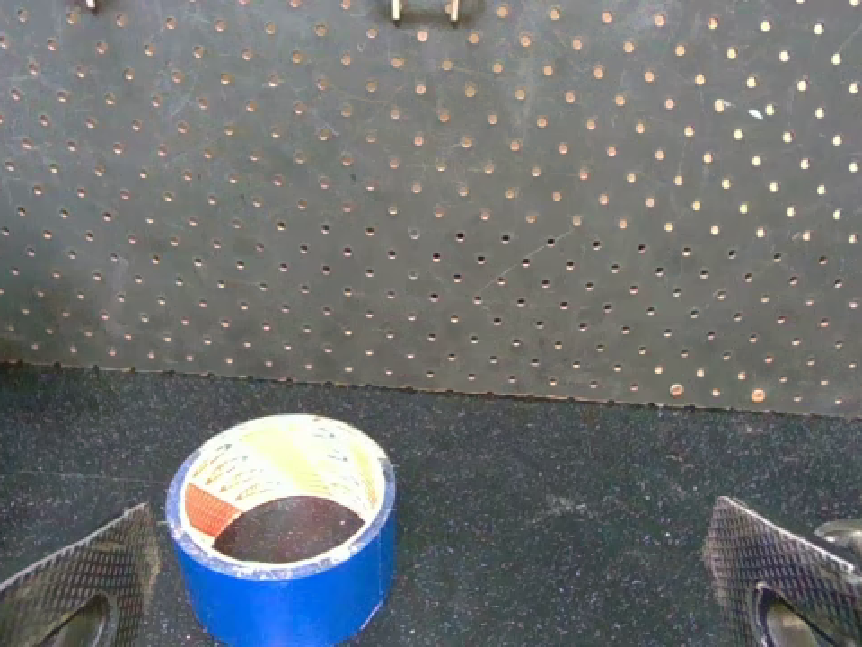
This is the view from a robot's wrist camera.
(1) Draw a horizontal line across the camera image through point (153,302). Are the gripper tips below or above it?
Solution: In the camera image, the gripper tips are below point (153,302).
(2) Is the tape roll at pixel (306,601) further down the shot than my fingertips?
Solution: Yes.
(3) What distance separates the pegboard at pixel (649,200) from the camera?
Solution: The camera is 32.2 cm from the pegboard at pixel (649,200).
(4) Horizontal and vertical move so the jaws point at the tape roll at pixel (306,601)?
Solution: Move 4.8 cm left and 11.5 cm down to align with the tape roll at pixel (306,601).
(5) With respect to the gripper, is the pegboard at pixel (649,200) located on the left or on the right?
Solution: Should be right.
